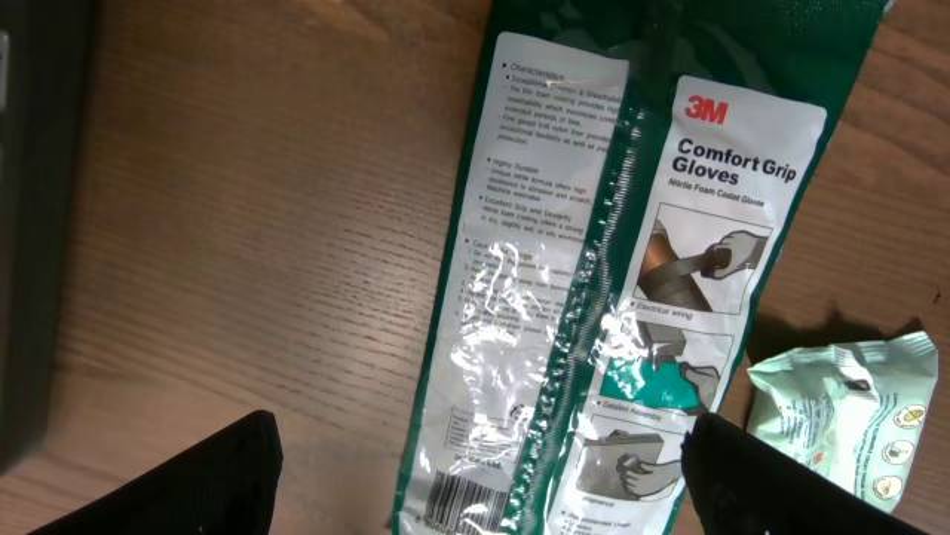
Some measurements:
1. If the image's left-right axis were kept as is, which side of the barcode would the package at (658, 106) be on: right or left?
right
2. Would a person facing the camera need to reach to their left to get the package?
yes
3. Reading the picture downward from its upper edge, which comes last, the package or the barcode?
the barcode
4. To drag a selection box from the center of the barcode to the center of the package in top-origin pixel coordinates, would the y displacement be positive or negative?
negative
